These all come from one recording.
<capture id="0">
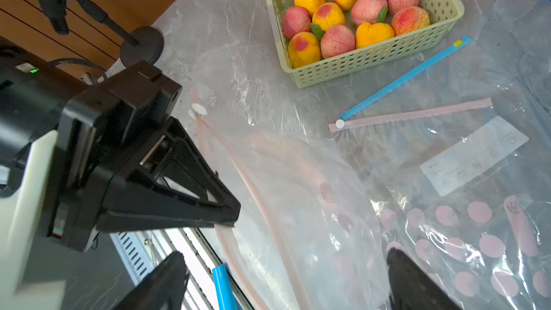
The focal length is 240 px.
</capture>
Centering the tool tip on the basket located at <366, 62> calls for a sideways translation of 141 millimetres to the right.
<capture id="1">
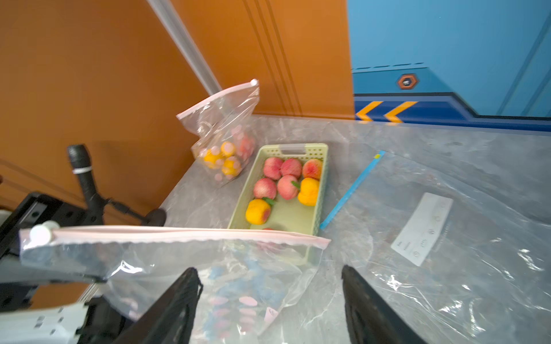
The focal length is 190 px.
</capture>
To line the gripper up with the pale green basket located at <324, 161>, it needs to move 137 millimetres to the right.
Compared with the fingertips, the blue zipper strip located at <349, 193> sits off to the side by 201 millimetres to the right.
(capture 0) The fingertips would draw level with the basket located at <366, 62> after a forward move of 380 millimetres.
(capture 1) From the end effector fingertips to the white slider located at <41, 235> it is 206 millimetres.
